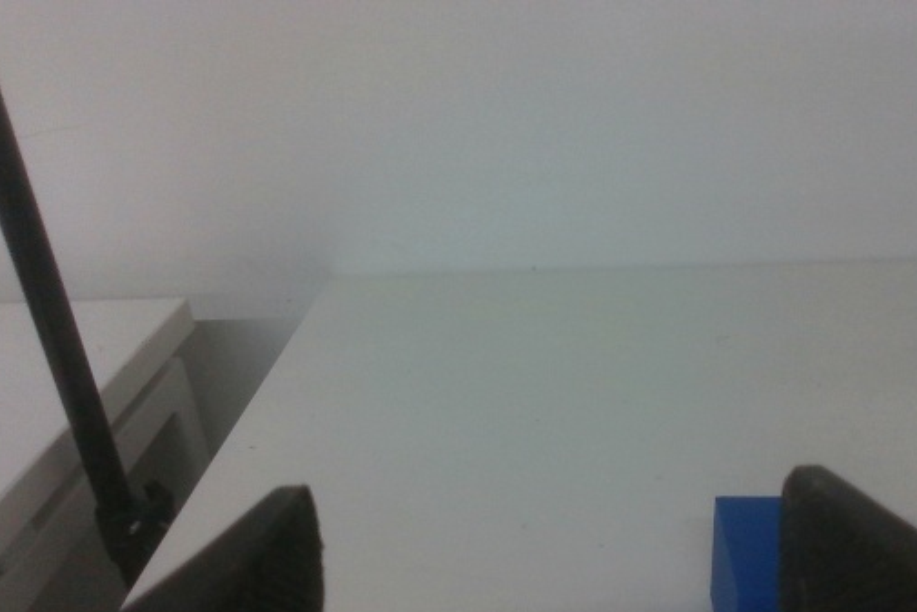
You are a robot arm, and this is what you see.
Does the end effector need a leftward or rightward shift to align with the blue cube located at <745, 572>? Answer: right
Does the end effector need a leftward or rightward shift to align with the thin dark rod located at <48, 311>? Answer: left
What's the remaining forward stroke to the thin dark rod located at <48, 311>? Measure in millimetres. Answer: 306 mm
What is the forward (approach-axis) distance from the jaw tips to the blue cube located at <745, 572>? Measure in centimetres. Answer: 12.2 cm
